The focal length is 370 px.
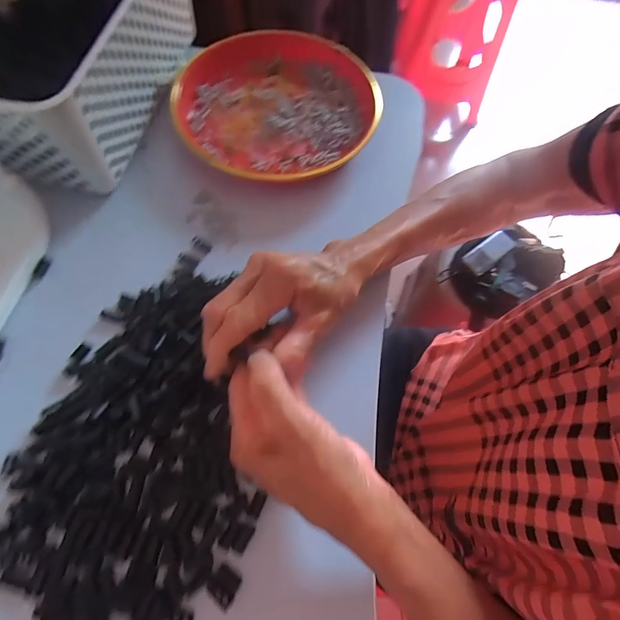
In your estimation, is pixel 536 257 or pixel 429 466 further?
pixel 536 257

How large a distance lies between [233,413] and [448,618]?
0.521 feet

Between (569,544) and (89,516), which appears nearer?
(569,544)

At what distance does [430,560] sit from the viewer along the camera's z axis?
0.206 metres

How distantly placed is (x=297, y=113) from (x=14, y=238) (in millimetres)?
306

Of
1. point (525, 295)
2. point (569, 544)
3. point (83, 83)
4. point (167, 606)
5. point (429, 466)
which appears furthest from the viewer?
point (525, 295)

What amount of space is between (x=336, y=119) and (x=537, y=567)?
428 mm

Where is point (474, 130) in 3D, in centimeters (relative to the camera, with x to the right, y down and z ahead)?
(63.7, -69.8, 143.1)

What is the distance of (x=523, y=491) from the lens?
220 millimetres

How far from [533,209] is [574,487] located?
254mm

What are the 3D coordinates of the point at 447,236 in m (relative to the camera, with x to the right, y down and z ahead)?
(0.129, -0.069, 0.348)

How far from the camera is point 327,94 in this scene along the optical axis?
1.401 feet

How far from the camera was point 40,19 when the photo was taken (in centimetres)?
40.5

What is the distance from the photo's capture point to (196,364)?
30.0cm

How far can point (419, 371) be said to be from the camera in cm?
43.4

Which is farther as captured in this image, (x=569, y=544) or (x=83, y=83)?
(x=83, y=83)

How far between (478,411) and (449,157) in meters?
1.406

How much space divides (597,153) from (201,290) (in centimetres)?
31.9

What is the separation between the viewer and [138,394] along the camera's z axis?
28.5 centimetres

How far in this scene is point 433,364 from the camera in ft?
1.421

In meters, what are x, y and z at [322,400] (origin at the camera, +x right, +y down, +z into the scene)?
(0.010, 0.074, 0.303)

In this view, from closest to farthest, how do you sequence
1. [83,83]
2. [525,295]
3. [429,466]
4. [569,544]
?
[569,544] → [83,83] → [429,466] → [525,295]

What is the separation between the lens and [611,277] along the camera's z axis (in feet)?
0.662
